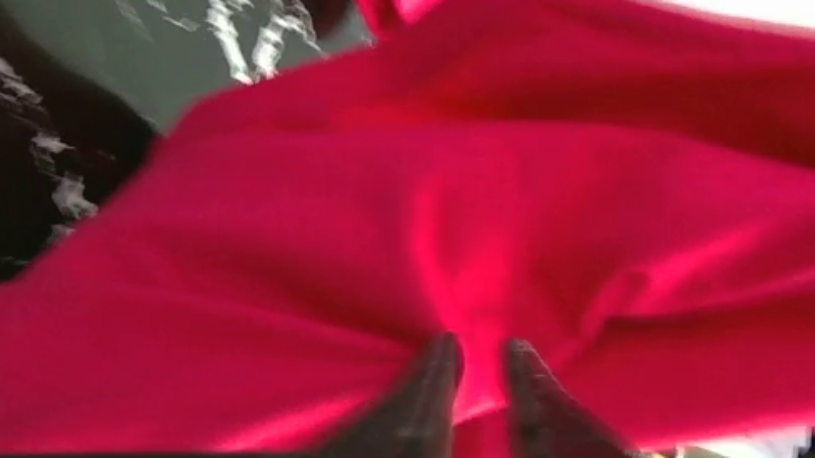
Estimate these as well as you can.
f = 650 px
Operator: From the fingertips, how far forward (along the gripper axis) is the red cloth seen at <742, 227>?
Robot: 25 millimeters
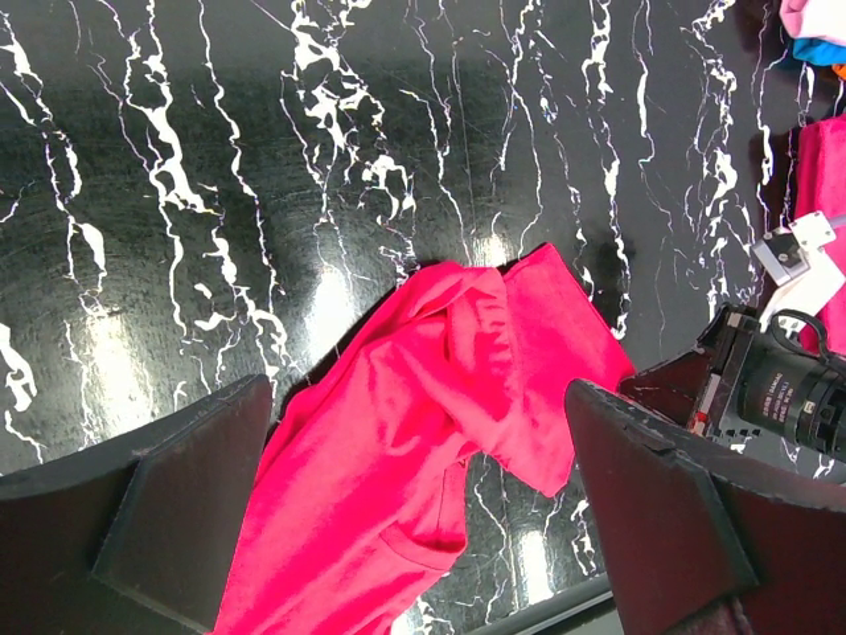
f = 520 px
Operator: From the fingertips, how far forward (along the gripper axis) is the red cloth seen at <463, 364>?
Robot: 130 millimeters
